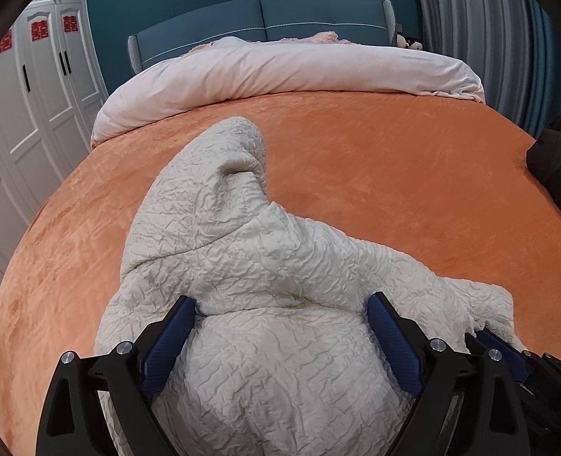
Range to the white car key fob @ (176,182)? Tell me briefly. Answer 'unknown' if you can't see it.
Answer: unknown
What's the camera depth reading for the point at (220,431)? Tell me briefly.
Answer: Somewhere near 0.064 meters.
At which pixel can you see the orange bedspread, and how far away, in m? Answer 'unknown' if you can't see it.
Answer: (394,165), 0.281 meters
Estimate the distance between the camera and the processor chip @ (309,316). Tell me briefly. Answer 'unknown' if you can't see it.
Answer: unknown
